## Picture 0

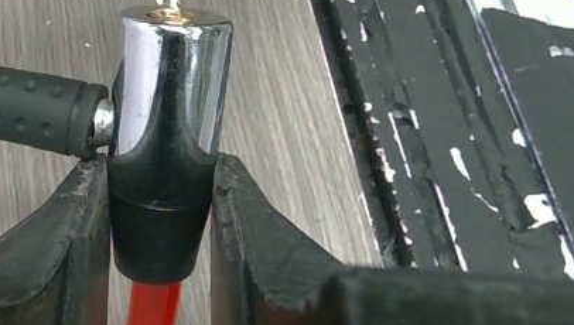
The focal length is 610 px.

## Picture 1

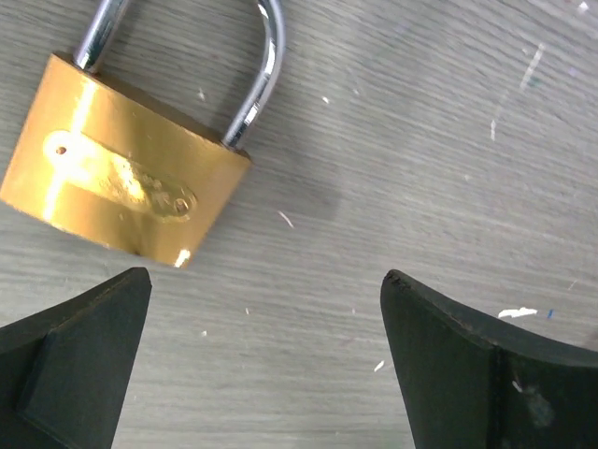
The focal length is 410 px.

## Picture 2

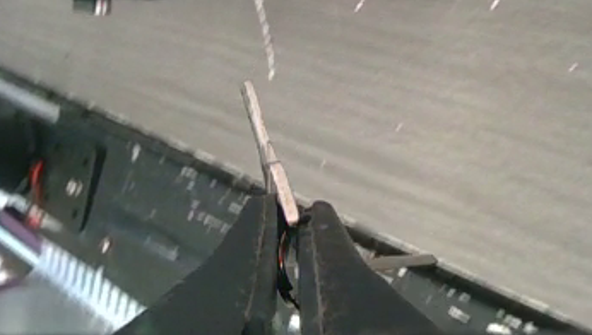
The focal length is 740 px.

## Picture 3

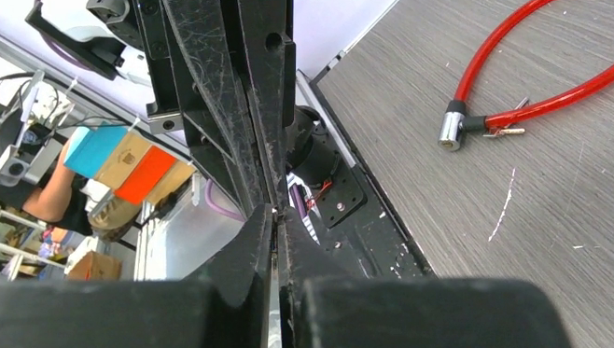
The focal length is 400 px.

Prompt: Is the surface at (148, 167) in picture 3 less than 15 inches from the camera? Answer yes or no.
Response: no

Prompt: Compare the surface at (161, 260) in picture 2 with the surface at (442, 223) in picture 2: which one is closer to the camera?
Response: surface at (442, 223) in picture 2

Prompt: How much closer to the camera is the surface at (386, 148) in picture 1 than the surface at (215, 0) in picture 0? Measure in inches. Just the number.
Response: 4.6

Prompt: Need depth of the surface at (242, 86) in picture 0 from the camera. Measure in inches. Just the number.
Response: 10.8

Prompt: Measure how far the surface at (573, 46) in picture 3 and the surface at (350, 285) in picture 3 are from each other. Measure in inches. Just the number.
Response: 20.1

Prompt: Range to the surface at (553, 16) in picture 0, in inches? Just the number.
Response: 11.4

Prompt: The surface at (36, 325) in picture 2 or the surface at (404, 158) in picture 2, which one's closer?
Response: surface at (404, 158) in picture 2

